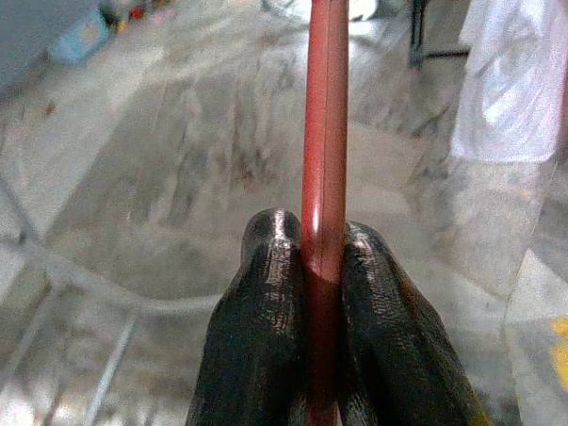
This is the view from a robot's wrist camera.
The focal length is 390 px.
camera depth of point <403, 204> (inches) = 37.0
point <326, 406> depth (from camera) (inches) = 2.9
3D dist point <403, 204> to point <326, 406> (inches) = 36.0
